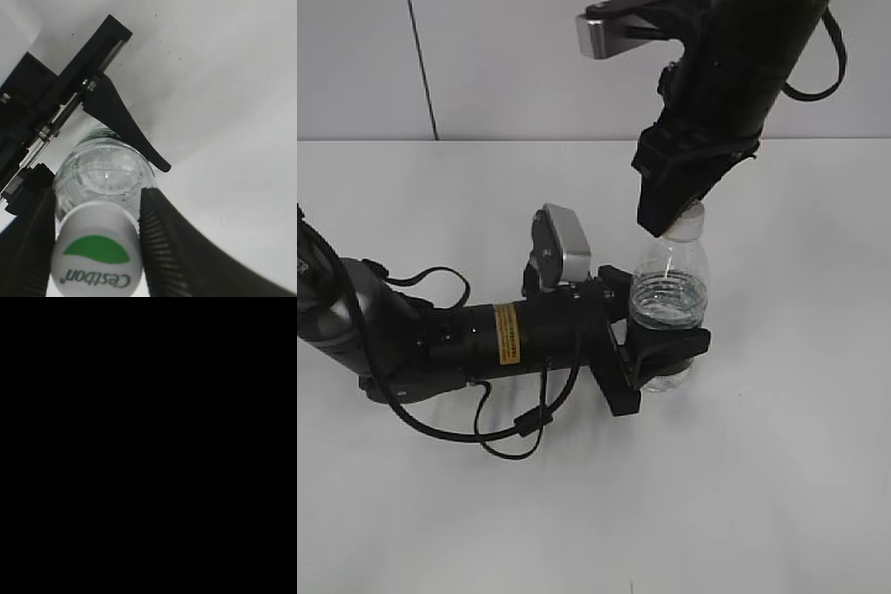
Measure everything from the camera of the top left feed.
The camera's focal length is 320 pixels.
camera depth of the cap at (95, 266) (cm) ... 10.7
